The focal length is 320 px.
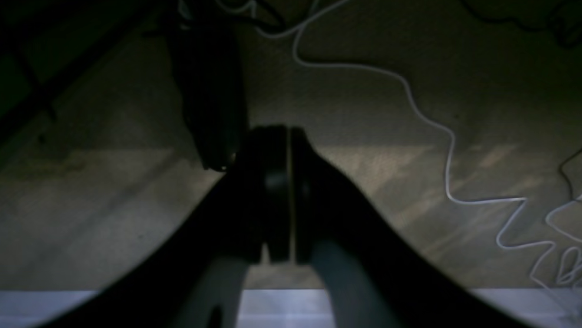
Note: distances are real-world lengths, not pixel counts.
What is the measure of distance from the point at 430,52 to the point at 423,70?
0.010 m

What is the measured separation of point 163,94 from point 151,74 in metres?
0.012

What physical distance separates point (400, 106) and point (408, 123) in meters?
0.014

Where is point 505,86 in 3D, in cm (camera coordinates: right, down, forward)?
(12.7, -4.6, 19.3)

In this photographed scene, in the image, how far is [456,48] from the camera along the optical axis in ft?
0.589

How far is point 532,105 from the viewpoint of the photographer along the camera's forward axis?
0.201 m

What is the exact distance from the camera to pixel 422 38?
0.576 feet

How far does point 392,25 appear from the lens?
0.171 metres

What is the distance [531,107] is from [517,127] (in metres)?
0.015

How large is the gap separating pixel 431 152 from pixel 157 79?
17.7 centimetres

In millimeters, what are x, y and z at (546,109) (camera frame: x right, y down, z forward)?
(159, -34, 203)

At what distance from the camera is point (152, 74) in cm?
17.6

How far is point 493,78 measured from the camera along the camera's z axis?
0.191 meters

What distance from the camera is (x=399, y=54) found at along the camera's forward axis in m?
0.180

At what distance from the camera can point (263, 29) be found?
169 mm

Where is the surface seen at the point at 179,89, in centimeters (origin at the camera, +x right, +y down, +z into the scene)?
(-6.3, -4.2, 18.5)

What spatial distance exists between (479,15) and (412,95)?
0.050 metres

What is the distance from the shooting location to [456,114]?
0.203m
